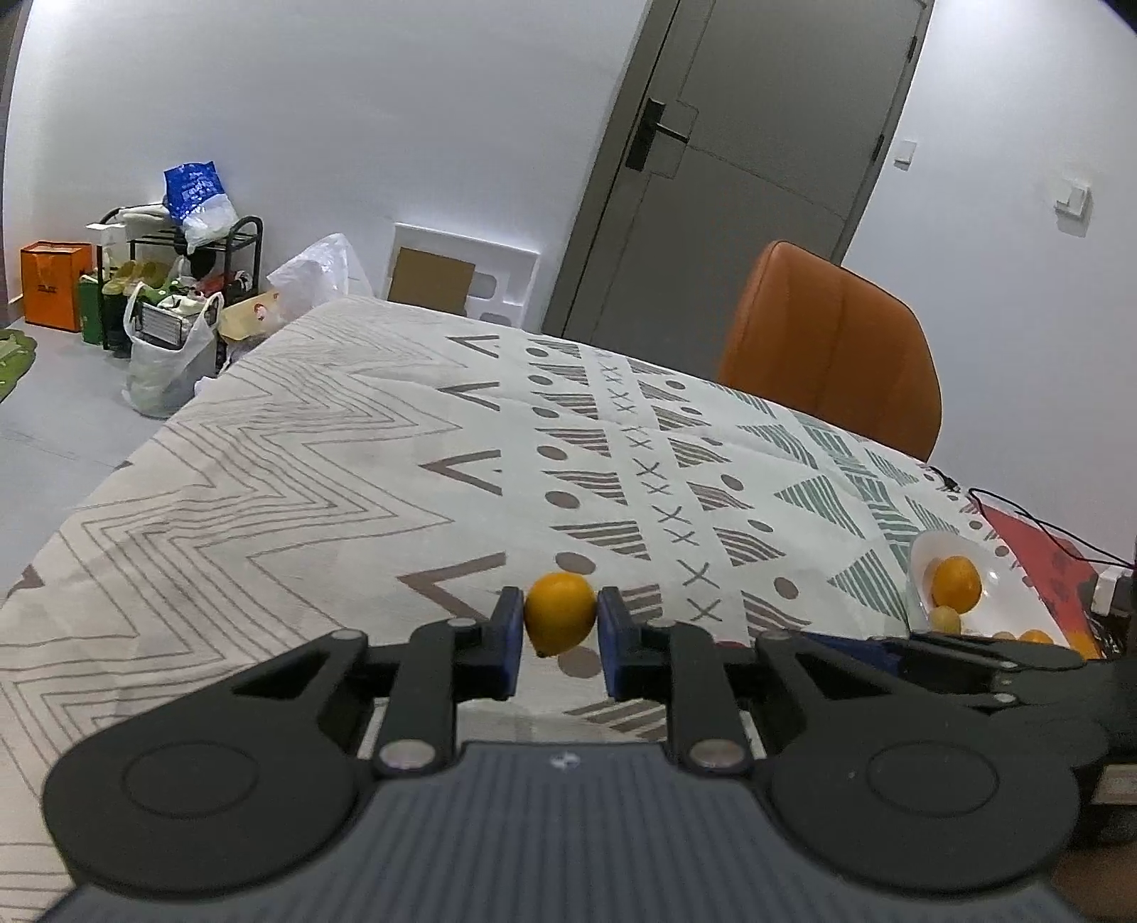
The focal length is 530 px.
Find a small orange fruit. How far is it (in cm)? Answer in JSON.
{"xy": [561, 610], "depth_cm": 13.8}
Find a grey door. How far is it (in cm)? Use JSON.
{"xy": [747, 177], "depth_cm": 138.1}
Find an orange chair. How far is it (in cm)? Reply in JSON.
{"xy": [831, 341], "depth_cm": 74.3}
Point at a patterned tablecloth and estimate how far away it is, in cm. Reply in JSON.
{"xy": [321, 456], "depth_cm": 24.6}
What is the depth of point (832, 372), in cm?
76.9
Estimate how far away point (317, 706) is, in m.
0.066
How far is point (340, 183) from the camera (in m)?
1.350
